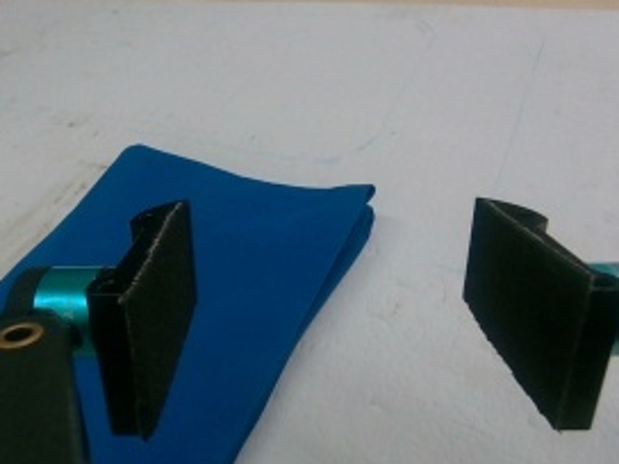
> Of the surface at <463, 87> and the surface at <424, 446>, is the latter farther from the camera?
no
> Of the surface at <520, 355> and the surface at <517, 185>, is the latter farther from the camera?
yes
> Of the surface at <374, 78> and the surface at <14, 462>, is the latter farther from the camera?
no
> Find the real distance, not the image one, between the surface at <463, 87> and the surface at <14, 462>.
31.2 centimeters
